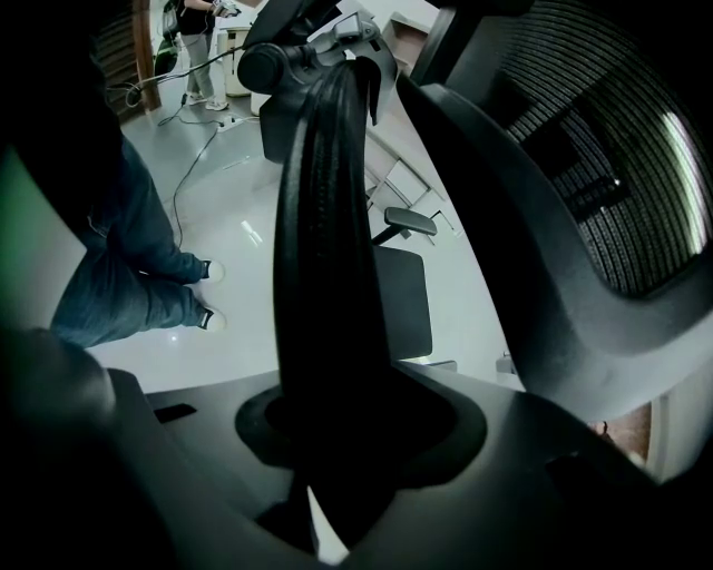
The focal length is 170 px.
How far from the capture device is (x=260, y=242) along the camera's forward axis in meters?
0.991

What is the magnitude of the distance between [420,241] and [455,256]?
1.650ft

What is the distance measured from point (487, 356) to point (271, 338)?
2.056 meters

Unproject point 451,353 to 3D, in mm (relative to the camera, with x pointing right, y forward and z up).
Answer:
(815, 1314, -643)

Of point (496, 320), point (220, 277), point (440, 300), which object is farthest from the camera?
point (496, 320)

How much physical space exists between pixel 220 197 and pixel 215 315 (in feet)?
2.567

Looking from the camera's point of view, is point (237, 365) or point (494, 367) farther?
point (494, 367)

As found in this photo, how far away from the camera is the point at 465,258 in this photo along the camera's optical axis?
1.755 meters

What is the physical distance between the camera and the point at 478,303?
1.633 m

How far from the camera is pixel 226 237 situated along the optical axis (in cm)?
91.1

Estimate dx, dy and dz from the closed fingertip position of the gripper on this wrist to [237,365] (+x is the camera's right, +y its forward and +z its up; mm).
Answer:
(-663, 642, -414)

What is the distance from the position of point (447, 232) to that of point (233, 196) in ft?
5.813

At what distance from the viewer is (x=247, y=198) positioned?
1.027m

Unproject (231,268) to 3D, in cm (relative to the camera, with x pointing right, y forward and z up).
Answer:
(-78.3, 87.9, 7.4)

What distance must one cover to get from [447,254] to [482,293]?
0.689 metres

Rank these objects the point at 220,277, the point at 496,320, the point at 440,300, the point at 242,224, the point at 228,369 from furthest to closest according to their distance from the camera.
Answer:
the point at 496,320 → the point at 440,300 → the point at 242,224 → the point at 220,277 → the point at 228,369

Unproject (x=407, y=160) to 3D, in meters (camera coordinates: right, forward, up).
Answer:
(0.223, 0.678, 0.566)

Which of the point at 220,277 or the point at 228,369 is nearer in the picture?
the point at 228,369

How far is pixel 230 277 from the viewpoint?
2.836ft

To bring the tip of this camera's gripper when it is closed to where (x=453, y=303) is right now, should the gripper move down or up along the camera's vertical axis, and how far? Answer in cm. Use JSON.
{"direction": "down", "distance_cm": 16.0}

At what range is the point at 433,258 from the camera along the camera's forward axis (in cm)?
152.7

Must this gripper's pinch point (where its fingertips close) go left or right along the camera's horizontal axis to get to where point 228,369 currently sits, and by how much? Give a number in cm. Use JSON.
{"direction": "left", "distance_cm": 71.0}

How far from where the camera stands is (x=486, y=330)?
5.176 ft

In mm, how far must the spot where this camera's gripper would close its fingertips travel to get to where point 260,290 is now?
998

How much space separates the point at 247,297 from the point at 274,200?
2.393ft

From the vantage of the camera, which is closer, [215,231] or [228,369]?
[228,369]

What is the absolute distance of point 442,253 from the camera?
1.608 meters
